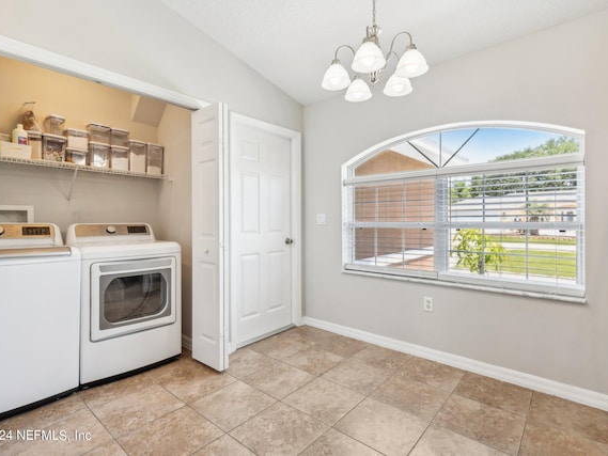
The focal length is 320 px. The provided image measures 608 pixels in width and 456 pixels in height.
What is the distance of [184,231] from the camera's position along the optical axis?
3135 mm

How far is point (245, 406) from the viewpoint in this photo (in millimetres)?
2070

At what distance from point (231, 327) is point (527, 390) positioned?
7.78ft

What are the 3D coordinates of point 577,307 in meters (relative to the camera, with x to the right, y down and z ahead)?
(1.79, 0.52, 2.05)

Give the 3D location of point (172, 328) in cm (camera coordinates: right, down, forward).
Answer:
(-110, 84, 274)

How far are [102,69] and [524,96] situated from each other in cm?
290

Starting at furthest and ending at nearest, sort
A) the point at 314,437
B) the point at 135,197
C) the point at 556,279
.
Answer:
the point at 135,197, the point at 556,279, the point at 314,437

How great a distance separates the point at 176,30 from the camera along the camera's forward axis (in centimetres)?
254

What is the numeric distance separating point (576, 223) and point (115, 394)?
3.34 m

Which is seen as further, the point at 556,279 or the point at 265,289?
the point at 265,289

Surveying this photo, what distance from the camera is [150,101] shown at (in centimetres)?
333

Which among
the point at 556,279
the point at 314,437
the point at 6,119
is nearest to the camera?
the point at 314,437

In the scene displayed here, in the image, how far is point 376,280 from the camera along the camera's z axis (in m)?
3.07

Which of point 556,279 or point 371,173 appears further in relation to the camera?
point 371,173

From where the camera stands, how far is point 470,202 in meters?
2.55

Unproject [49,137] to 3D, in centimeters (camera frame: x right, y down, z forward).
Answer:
(-209, -75, 273)

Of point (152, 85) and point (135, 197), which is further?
point (135, 197)

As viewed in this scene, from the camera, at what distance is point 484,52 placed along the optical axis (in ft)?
7.81

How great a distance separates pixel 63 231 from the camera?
117 inches

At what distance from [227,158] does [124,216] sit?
1533 millimetres

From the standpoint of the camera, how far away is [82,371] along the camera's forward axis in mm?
2275

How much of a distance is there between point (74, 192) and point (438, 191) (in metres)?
3.28

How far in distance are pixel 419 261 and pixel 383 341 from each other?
83cm
